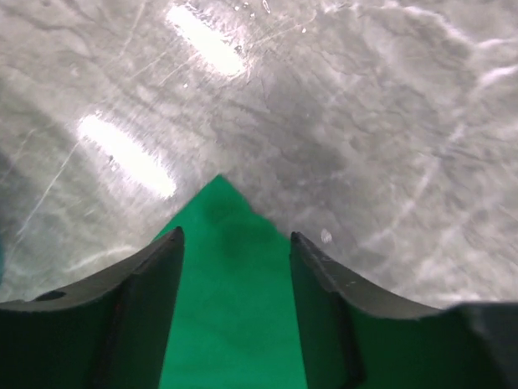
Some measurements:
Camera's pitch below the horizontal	73°
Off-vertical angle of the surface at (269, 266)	89°
